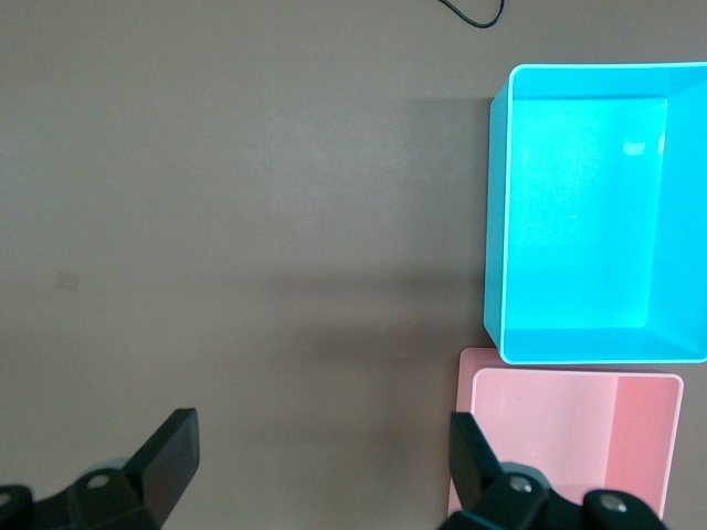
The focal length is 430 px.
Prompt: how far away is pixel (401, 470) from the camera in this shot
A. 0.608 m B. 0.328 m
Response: A

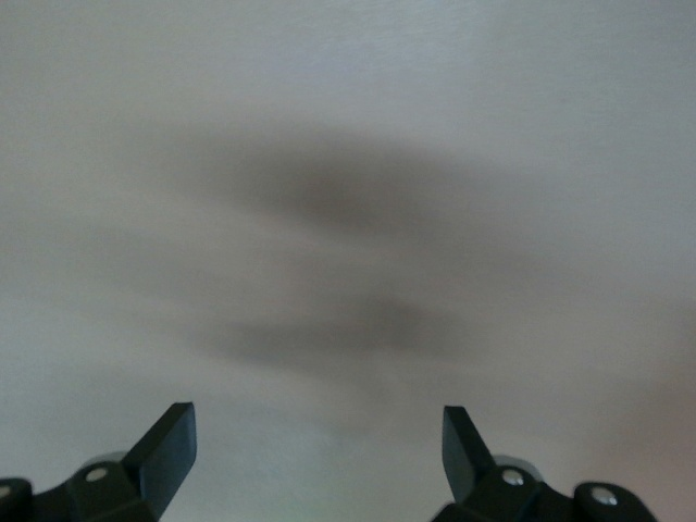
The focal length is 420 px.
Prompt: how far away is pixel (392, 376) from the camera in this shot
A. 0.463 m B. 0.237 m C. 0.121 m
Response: B

